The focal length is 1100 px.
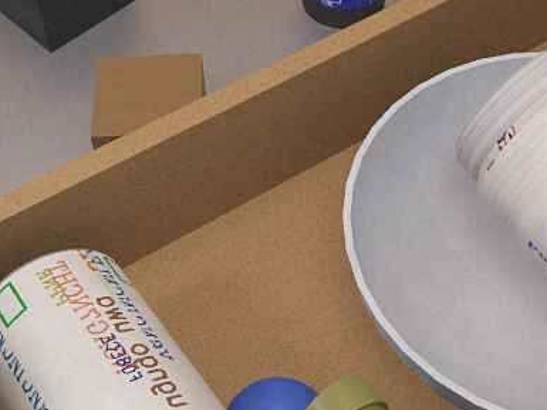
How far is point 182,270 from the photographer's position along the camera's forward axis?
511mm

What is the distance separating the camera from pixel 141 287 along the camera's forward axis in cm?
50.6

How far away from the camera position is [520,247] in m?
0.508

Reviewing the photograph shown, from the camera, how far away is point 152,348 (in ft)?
1.341

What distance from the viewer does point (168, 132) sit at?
46.6 cm

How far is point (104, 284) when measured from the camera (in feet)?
1.410

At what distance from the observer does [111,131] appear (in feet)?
1.643
